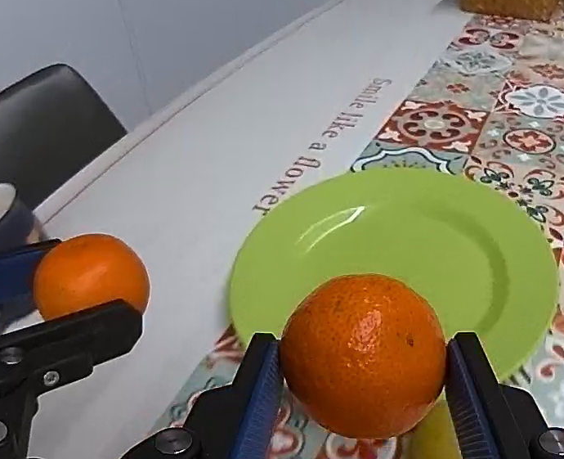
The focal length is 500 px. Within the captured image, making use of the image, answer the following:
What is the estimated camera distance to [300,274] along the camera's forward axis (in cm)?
35.9

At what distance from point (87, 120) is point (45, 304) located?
1.663 feet

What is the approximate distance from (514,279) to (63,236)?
1.315 ft

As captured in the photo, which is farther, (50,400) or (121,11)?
(121,11)

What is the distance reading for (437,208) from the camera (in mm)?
376

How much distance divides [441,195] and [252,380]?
314 mm

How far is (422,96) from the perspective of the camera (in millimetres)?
547

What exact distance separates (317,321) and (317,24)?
0.78 m

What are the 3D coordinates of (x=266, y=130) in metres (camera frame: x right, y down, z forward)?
(-0.019, -0.107, 0.545)

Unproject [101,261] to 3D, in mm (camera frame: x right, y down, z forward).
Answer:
(-59, 10, 157)

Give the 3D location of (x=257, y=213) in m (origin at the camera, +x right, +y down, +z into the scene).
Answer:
(-0.021, -0.013, 0.433)

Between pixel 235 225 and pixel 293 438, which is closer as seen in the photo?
pixel 293 438

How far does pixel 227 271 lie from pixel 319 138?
19.2cm

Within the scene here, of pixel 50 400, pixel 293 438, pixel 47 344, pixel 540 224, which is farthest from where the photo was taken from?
pixel 540 224

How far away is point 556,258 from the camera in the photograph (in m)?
0.33

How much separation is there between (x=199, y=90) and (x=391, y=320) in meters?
0.61

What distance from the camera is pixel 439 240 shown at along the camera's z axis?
1.169 ft

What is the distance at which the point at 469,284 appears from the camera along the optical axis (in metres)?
0.32

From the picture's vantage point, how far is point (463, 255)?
1.117 ft

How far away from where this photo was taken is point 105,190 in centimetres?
51.3

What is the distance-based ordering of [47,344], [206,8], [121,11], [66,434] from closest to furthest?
[47,344] → [66,434] → [121,11] → [206,8]

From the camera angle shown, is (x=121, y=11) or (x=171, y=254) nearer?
(x=171, y=254)

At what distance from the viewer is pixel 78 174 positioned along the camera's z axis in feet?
1.78
